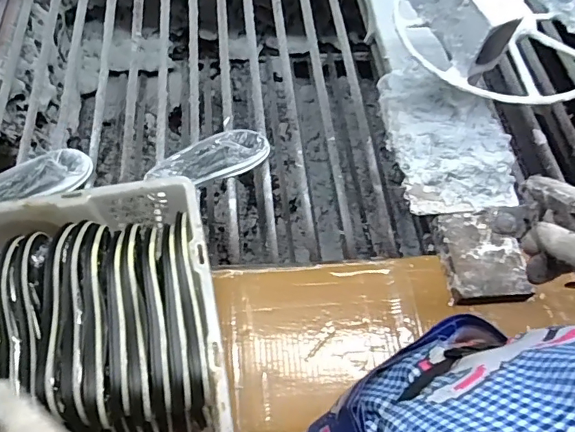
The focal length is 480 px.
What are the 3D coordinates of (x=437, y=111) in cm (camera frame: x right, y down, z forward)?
(23.9, -16.9, 79.5)

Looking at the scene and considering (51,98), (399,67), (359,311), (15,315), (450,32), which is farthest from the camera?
(51,98)

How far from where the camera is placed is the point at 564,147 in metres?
0.939

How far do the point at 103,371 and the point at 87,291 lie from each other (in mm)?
93

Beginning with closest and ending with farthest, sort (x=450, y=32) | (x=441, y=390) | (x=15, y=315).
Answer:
(x=441, y=390), (x=15, y=315), (x=450, y=32)

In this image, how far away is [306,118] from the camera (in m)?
1.586

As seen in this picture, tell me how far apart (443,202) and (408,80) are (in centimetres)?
22.2

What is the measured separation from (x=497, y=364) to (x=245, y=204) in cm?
115.8

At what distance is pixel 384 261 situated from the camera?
750 millimetres

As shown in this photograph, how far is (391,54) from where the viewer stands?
914 millimetres

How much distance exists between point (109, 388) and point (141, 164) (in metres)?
1.032

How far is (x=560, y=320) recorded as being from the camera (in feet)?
2.343

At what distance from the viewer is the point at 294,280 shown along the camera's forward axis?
0.728 m

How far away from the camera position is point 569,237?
45.9cm

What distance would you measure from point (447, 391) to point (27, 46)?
46.04 inches

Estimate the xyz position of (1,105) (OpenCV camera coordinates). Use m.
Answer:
(-0.617, -0.239, 0.977)

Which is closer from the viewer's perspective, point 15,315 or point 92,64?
point 15,315

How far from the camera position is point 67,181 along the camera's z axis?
81.2cm

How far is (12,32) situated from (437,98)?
3.167 feet

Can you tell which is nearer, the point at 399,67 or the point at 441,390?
the point at 441,390

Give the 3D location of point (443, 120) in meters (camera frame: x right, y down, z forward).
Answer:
(0.246, -0.152, 0.785)

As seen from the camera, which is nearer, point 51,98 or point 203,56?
point 51,98

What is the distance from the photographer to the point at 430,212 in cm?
76.5
